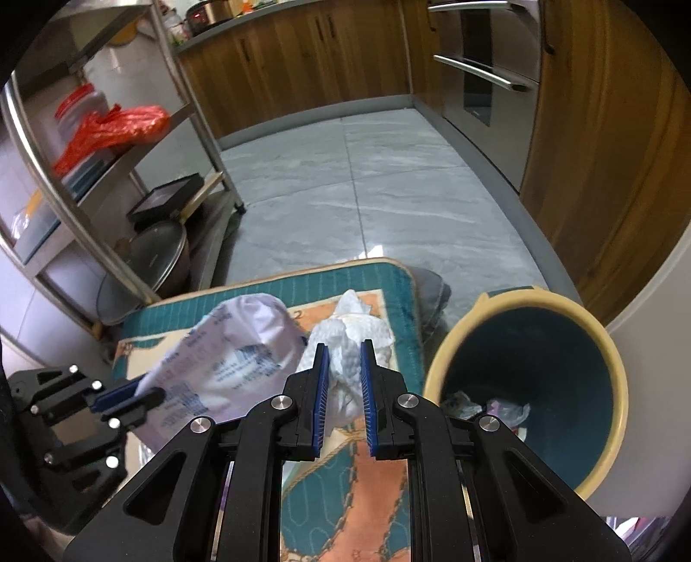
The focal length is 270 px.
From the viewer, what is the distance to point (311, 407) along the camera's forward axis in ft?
0.255

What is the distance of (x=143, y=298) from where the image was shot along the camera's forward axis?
38.2 centimetres

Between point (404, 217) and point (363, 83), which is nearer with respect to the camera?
point (404, 217)

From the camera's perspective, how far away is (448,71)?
0.690 meters

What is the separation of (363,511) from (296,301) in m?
0.261

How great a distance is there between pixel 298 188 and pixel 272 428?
96.6cm

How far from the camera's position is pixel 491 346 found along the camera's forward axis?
1.001 feet

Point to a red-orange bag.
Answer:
(117, 134)

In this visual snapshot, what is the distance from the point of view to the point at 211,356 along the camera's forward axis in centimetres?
16.6

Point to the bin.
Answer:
[605,346]

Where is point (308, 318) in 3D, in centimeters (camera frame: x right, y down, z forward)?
(-4.7, 4.0, 32.3)

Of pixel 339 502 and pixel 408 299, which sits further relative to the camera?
pixel 408 299

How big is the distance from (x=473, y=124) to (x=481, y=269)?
0.515 metres

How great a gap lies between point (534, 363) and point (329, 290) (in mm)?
321

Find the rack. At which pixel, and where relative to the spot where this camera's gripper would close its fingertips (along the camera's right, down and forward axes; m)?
(194, 108), offset (-0.451, -0.563, 0.436)

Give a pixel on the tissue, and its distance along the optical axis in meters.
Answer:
(350, 342), 0.133 meters

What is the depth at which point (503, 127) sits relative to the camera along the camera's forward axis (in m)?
0.527

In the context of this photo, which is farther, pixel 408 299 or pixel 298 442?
pixel 408 299

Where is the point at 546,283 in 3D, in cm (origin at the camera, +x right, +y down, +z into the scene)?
(49.7, -0.6, 52.7)

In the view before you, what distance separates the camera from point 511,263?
22.86 inches

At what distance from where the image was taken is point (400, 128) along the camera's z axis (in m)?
1.118
